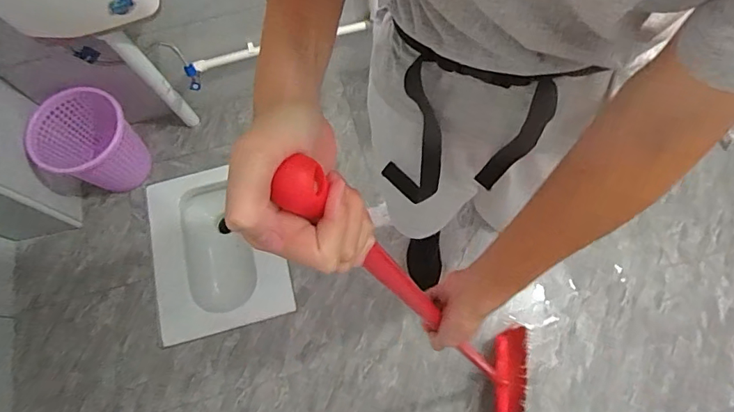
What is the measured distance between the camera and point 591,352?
1.327 m

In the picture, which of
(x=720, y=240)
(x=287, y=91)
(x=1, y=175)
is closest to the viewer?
(x=287, y=91)

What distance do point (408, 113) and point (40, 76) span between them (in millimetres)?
1273

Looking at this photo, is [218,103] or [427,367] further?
[218,103]

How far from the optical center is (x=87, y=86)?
1.402 metres

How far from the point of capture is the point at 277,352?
1378 millimetres

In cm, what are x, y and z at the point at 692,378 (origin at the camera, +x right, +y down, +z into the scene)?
(90.0, 47.6, 127.0)

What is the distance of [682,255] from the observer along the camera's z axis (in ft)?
4.548

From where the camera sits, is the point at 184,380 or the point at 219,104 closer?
the point at 184,380

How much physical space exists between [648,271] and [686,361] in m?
0.262

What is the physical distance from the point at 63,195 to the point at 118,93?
0.379 m

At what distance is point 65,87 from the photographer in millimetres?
1374

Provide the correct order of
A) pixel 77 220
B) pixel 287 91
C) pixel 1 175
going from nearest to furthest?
1. pixel 287 91
2. pixel 1 175
3. pixel 77 220

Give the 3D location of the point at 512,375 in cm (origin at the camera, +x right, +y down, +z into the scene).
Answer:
(40.1, 46.5, 126.6)

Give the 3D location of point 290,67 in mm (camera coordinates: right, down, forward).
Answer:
(-48, -88, 291)

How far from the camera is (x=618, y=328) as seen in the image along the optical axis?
4.406 feet

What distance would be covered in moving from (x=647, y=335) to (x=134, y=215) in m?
1.611

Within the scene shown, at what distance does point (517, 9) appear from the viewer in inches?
12.17

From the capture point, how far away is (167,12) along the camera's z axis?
3.905 feet

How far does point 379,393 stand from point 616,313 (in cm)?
73.5

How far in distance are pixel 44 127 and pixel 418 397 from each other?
52.20 inches

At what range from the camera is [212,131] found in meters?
1.611
